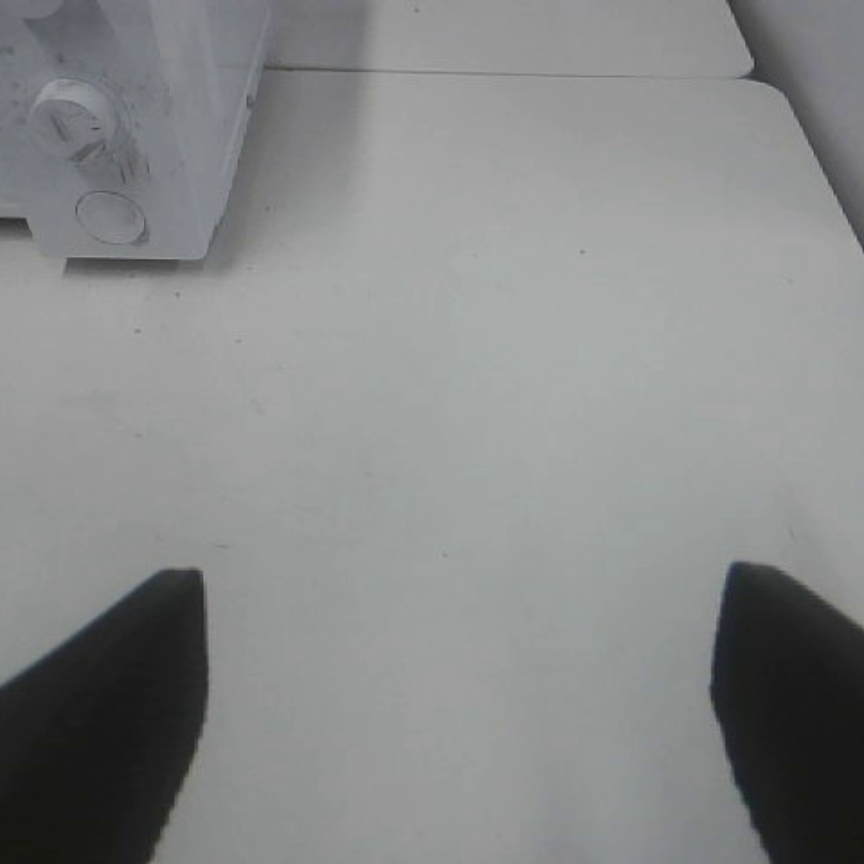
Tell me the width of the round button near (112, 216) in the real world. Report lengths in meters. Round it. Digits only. 0.03
